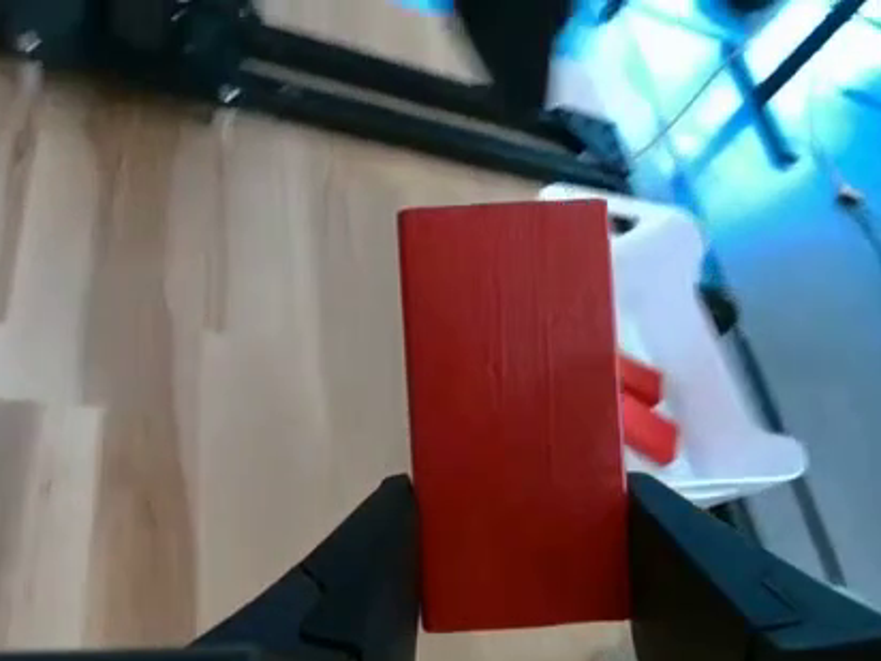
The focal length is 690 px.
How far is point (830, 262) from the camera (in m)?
2.71
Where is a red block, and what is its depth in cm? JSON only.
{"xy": [509, 334], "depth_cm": 10.1}
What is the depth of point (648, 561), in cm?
8.7
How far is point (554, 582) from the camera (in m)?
0.10
